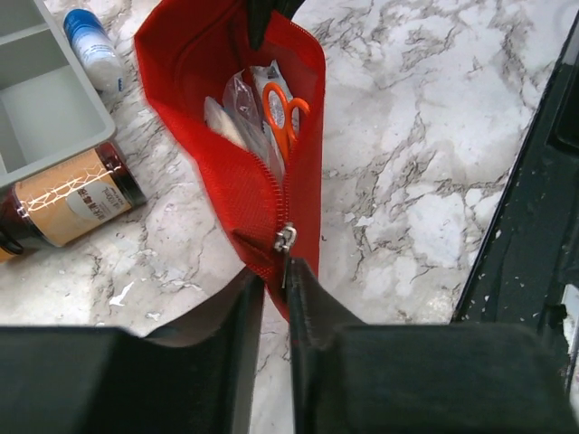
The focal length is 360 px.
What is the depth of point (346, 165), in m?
0.264
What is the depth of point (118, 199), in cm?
21.8
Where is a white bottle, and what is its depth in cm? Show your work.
Pixel: (91, 44)
Endpoints: (80, 60), (111, 42)
Size in the image = sqrt((111 - 80)^2 + (60 - 42)^2) = 36 px
True size: about 2.9 cm
Depth = focal length * true size / size in the image = 360 * 2.9 / 36 = 29.0 cm
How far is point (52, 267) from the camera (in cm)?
22.5
